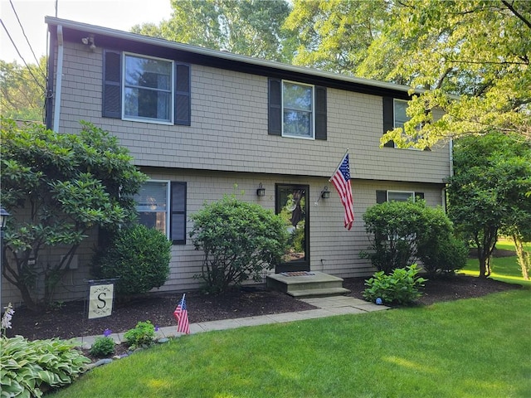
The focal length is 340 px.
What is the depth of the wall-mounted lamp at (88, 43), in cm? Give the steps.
Edge pixels: (90, 35), (94, 51)
Actual span ≈ 30.9 cm
Span in pixels = sqrt((94 - 90)^2 + (51 - 35)^2) = 16 px
Depth = focal length * actual span / span in pixels = 340 * 30.9 / 16 = 656.6 cm
